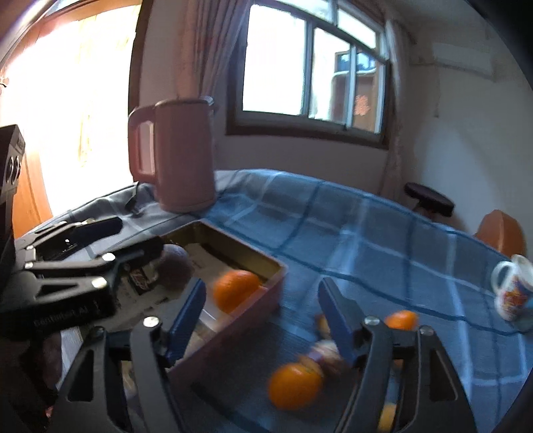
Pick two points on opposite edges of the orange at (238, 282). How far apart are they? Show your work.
Real size ~ 4.6 cm
Edges: (215, 303), (251, 272)
Size in pixels = sqrt((251 - 215)**2 + (303 - 272)**2) = 48 px
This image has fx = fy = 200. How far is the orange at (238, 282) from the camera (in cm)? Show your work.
Distance from the camera = focal length * real size / size in pixels = 200 * 4.6 / 48 = 19.2 cm
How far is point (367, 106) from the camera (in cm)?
163.9
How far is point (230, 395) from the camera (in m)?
0.120
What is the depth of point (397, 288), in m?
0.229
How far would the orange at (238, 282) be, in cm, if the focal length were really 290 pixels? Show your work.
Distance from the camera = focal length * real size / size in pixels = 290 * 4.6 / 48 = 27.8 cm
